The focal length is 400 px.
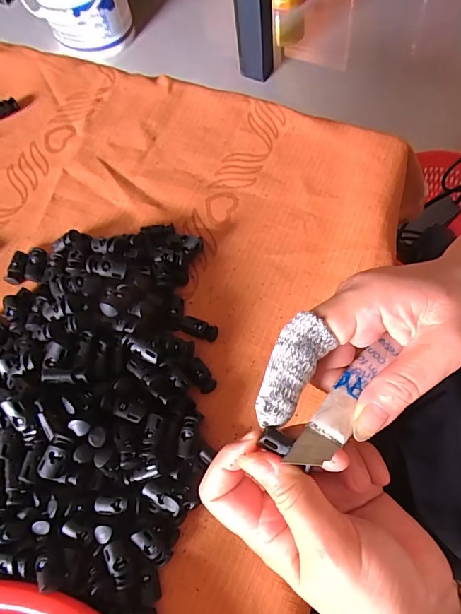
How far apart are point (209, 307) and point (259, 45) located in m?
1.161

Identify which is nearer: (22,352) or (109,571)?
(109,571)

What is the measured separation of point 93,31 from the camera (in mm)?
1302

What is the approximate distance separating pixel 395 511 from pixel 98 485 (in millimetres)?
181

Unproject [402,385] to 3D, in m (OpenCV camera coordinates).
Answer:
(0.076, 0.035, 0.162)

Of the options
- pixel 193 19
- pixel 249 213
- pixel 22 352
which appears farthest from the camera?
pixel 193 19

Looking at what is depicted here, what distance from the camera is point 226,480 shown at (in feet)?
0.576

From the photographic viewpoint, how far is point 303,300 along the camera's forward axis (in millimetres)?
321

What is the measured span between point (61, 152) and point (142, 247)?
163 mm

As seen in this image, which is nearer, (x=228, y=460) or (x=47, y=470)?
(x=228, y=460)

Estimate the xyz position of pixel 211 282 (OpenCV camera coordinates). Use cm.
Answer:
(-1.2, -1.4, 34.0)

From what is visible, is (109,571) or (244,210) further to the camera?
(244,210)

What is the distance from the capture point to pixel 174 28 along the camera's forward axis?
149.6 cm

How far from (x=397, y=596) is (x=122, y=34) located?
153.7 cm

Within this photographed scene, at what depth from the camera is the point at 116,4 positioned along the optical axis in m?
1.297

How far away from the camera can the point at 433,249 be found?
0.611 metres

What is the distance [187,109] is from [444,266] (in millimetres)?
337

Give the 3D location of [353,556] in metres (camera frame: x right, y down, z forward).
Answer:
(0.050, 0.102, 0.140)

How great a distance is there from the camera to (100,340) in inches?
10.98

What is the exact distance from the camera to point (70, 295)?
11.93 inches

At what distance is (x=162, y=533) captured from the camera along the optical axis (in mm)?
237

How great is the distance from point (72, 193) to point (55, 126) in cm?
8.8

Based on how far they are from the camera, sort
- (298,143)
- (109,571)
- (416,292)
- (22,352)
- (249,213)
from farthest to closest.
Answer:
1. (298,143)
2. (249,213)
3. (22,352)
4. (109,571)
5. (416,292)
